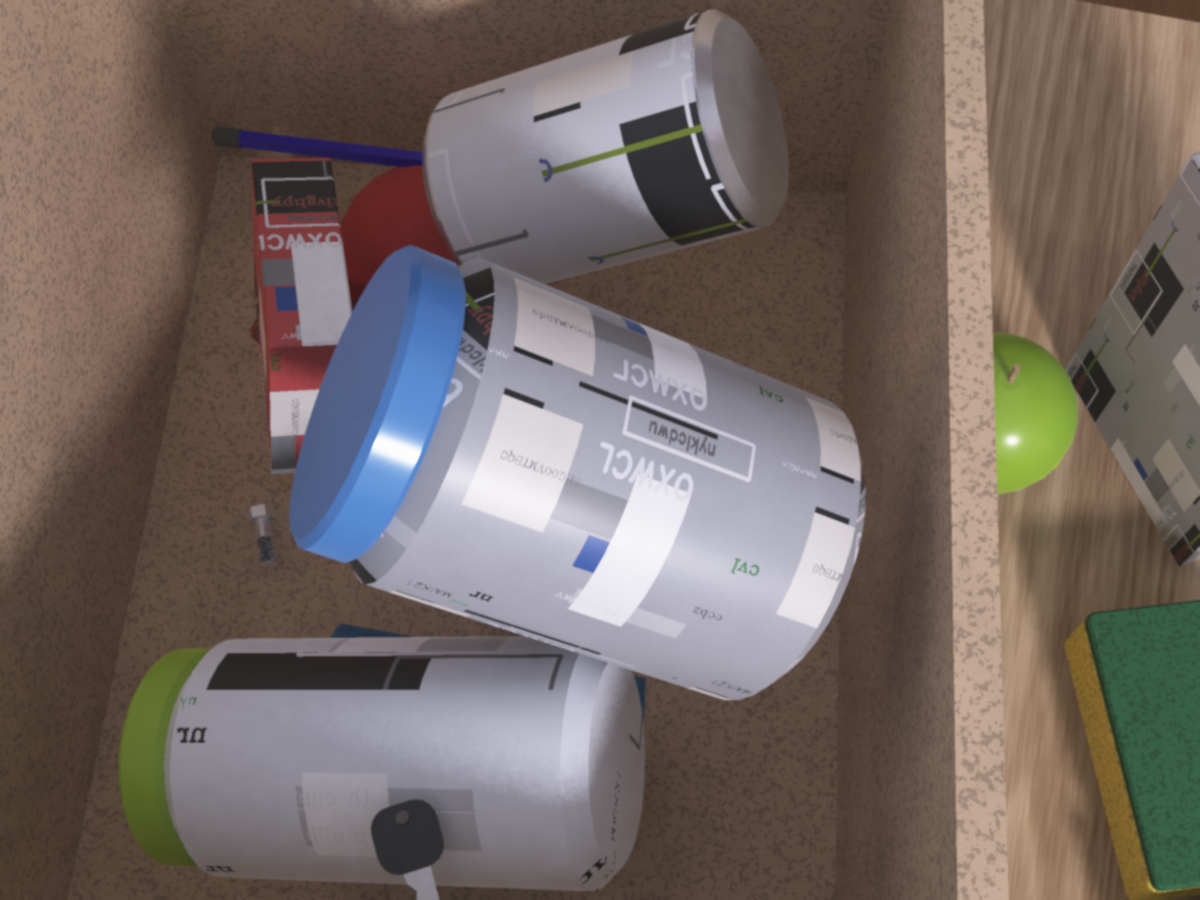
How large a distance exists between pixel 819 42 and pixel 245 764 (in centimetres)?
34.2

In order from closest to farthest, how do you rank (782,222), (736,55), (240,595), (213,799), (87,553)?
1. (213,799)
2. (736,55)
3. (87,553)
4. (240,595)
5. (782,222)

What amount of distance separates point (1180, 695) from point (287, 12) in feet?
1.374

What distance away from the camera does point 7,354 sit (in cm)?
48.8

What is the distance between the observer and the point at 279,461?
0.551m

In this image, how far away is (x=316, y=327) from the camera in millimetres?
509

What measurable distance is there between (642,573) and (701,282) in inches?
11.87

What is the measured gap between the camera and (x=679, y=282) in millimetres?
675

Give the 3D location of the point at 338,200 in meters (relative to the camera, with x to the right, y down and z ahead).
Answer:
(-0.114, -0.109, 0.692)

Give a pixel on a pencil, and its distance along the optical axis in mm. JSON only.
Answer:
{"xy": [315, 147], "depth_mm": 623}

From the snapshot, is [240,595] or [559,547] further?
[240,595]

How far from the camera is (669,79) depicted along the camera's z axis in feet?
1.649

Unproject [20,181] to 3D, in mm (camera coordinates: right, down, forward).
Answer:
(-179, -83, 489)

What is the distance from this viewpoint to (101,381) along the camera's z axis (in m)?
0.572

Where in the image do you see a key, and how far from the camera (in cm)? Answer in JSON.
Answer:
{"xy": [409, 844], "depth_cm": 42.6}

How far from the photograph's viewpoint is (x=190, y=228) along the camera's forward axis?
66.5 cm

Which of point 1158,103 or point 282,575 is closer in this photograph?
point 282,575

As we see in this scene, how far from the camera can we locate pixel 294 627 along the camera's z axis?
0.613 metres

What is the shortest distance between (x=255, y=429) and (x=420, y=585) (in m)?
0.275
